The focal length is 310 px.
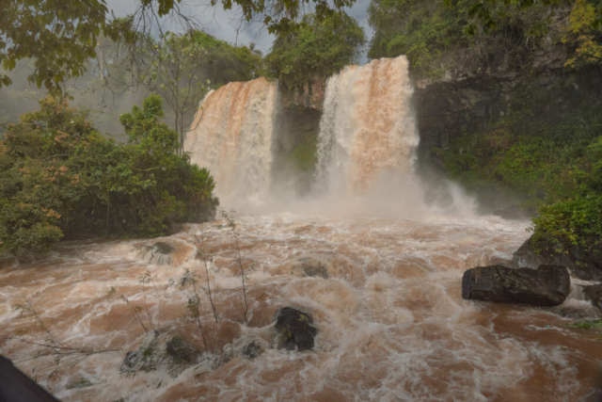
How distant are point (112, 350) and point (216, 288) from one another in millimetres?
2190

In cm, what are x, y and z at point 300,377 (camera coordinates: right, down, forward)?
(-1, 219, 390)

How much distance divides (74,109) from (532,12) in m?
18.0

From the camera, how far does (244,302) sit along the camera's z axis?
18.9ft

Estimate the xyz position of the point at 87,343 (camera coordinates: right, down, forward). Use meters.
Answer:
(-3.15, 2.09, 4.63)

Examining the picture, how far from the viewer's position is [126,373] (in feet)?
12.8

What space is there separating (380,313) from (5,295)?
7.39 meters

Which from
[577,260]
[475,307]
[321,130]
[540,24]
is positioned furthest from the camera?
[321,130]

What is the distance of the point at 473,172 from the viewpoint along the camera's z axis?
1559cm

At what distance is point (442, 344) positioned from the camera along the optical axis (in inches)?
178

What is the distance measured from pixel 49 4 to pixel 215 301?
478 centimetres

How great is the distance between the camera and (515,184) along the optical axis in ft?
45.4

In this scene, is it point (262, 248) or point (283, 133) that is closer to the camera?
point (262, 248)

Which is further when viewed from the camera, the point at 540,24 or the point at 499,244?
the point at 499,244

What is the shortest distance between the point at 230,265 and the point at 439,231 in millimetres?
6883

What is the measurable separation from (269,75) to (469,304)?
55.4 ft

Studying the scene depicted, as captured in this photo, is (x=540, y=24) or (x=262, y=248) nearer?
(x=540, y=24)

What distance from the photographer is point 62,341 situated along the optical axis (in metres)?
4.65

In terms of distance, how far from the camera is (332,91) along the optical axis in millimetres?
16984

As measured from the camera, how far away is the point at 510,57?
1372 centimetres

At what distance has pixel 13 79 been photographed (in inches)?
1344

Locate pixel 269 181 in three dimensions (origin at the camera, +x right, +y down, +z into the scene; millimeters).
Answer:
(-1909, -1196, 19047)

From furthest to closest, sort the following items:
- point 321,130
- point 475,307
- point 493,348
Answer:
point 321,130, point 475,307, point 493,348
